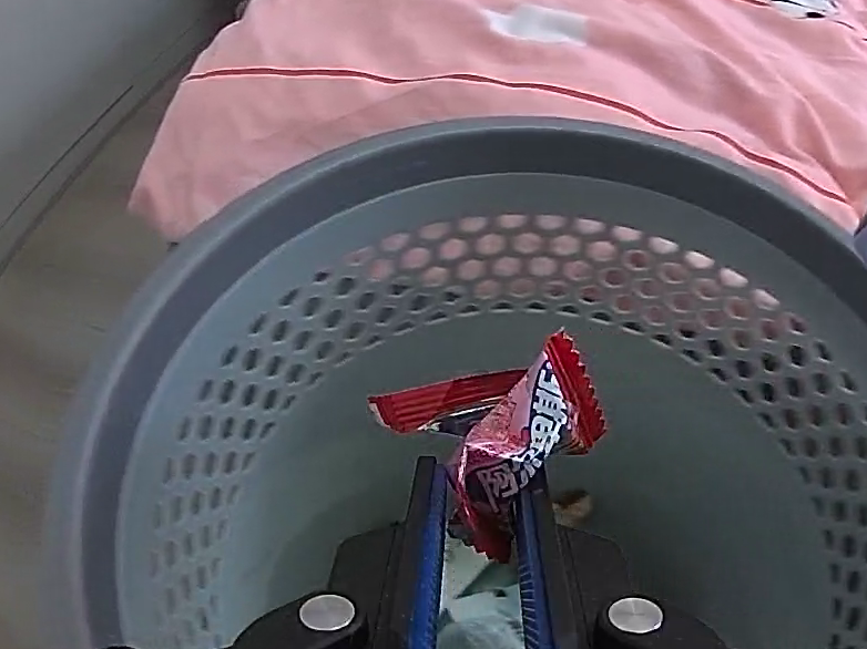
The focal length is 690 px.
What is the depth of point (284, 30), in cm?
49.1
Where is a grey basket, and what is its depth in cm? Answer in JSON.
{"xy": [783, 483], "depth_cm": 25.5}
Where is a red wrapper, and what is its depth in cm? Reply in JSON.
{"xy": [530, 413], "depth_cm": 11.5}
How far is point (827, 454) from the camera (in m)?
0.230
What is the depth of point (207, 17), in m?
1.404
